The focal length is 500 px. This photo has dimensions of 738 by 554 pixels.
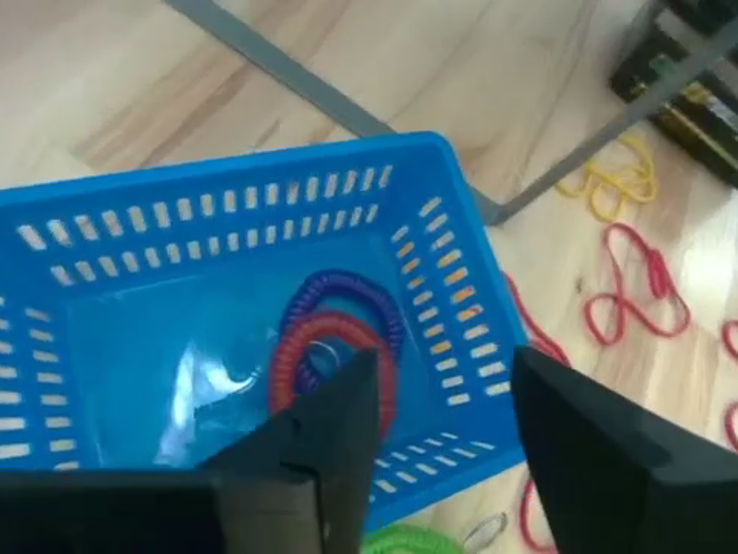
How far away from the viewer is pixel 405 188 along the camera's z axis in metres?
0.20

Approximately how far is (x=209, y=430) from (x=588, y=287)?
0.655 ft

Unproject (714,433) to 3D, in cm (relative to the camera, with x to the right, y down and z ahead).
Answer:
(19.0, 8.6, 25.8)

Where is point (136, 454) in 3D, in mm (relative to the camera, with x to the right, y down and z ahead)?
(-78, 60, 173)

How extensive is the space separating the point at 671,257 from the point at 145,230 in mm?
287

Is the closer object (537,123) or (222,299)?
(222,299)

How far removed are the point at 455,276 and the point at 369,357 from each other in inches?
3.81

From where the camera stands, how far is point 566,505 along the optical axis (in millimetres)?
77

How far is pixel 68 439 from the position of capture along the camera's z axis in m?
0.16

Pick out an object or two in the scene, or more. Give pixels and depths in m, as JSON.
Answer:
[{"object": "blue basket", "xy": [3, 263], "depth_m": 0.152}]

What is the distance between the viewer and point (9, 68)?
0.20 metres

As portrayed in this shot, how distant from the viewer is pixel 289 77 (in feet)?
0.80

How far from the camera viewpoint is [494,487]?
0.686 feet

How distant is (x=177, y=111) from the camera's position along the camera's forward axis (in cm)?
22.1

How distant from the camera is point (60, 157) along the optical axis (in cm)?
19.9

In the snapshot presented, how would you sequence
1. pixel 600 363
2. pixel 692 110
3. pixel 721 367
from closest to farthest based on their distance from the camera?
pixel 600 363 → pixel 721 367 → pixel 692 110

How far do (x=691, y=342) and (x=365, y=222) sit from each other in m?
0.21

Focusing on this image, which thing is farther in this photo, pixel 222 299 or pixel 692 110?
pixel 692 110
